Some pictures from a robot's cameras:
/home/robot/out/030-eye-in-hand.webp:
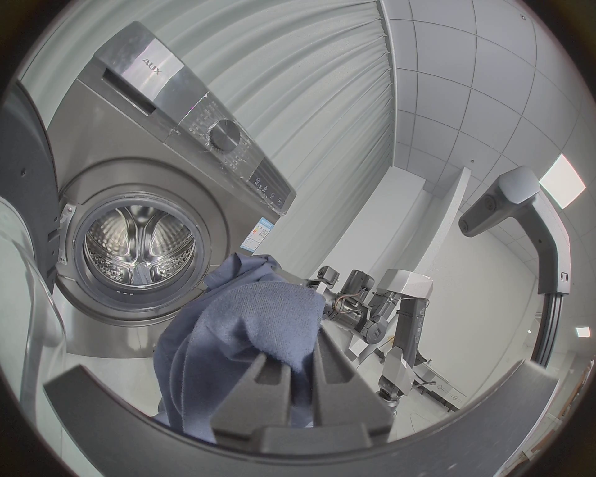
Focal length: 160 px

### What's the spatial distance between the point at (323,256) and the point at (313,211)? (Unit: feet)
3.6

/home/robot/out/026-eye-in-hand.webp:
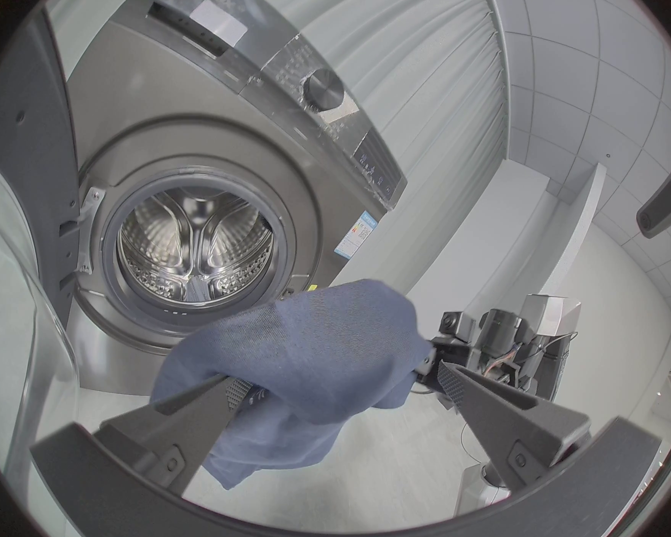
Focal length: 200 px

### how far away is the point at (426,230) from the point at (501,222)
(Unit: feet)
4.4

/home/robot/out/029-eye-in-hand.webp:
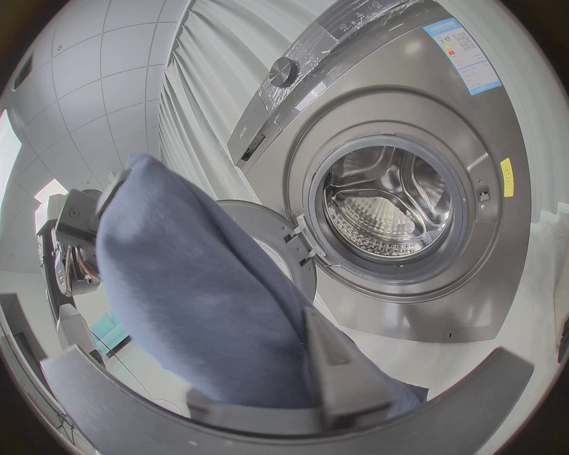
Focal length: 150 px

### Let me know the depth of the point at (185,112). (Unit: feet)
4.0

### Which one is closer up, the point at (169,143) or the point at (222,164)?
point at (222,164)

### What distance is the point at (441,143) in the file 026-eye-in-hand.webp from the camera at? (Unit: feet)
3.8

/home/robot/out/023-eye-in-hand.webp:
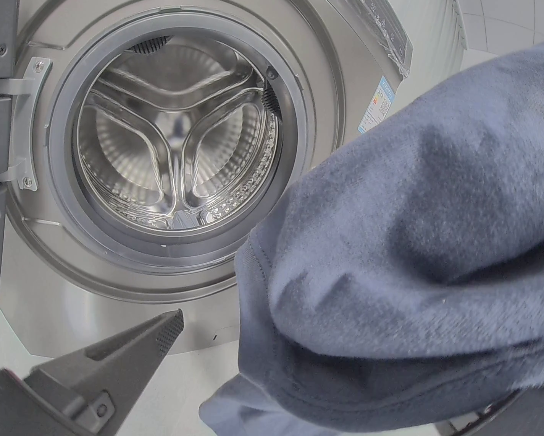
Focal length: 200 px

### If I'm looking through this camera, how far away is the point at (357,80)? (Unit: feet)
0.8

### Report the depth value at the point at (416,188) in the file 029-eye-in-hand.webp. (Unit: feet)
1.3

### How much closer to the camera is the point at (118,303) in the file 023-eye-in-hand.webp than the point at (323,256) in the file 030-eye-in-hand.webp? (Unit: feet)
7.5

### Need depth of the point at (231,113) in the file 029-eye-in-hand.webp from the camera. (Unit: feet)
3.1

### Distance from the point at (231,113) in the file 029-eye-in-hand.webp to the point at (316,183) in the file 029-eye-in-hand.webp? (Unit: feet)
3.5

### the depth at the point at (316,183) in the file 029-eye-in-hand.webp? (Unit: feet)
1.0

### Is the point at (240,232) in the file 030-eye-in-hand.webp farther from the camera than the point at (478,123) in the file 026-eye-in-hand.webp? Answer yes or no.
no

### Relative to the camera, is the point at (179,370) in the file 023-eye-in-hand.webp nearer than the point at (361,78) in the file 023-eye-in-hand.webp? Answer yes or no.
no

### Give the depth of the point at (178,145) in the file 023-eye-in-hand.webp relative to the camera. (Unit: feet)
1.4

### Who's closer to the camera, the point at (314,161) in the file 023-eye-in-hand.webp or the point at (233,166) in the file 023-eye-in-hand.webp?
point at (314,161) in the file 023-eye-in-hand.webp

